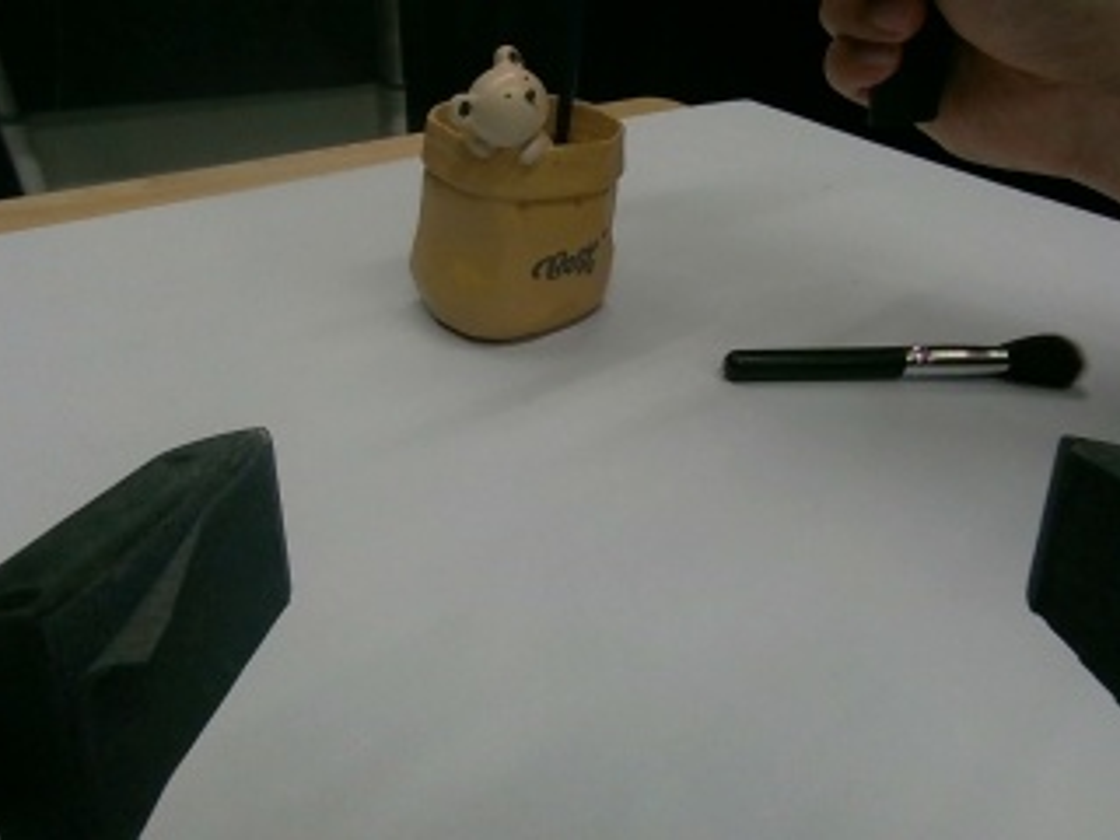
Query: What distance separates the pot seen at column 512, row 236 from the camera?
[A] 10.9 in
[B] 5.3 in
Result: [A] 10.9 in
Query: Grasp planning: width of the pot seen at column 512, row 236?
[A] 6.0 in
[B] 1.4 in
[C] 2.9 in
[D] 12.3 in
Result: [C] 2.9 in
